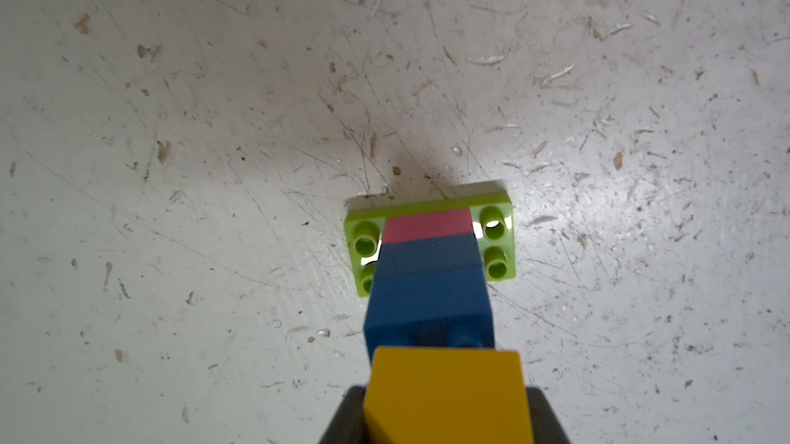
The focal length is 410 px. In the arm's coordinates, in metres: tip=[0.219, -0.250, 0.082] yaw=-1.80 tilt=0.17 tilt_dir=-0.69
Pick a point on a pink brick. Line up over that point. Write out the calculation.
Pink brick: at (427, 226)
Spot straight below the gripper: (431, 253)
Offset right in the image ≈ -0.003 m
Offset up in the image ≈ 0.020 m
Image right, in the arm's axes = (cos(yaw), sin(yaw)) = (cos(-1.80), sin(-1.80)) = (-0.227, -0.974)
Image up, in the arm's axes = (-sin(yaw), cos(yaw)) = (0.974, -0.227)
Move = offset right × image right + offset up × image up = -0.003 × (-0.227, -0.974) + 0.020 × (0.974, -0.227) = (0.020, -0.002) m
New position = tip + move = (0.219, -0.250) + (0.020, -0.002) = (0.239, -0.252) m
Length of the move = √(0.020² + (-0.002)²) = 0.02010 m
Lined up before the move (within 0.02 m)? 0.02010 ≥ 0.02, so no
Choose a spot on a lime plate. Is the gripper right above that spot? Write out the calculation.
Lime plate: at (495, 220)
Spot straight below the gripper: (431, 253)
Offset right in the image ≈ 0.024 m
Offset up in the image ≈ 0.017 m
Image right, in the arm's axes = (cos(yaw), sin(yaw)) = (cos(-1.80), sin(-1.80)) = (-0.227, -0.974)
Image up, in the arm's axes = (-sin(yaw), cos(yaw)) = (0.974, -0.227)
Move = offset right × image right + offset up × image up = 0.024 × (-0.227, -0.974) + 0.017 × (0.974, -0.227) = (0.011, -0.027) m
New position = tip + move = (0.219, -0.250) + (0.011, -0.027) = (0.230, -0.277) m
Length of the move = √(0.011² + (-0.027)²) = 0.029 m
Lined up (within 0.02 m)? 0.029 ≥ 0.02, so no
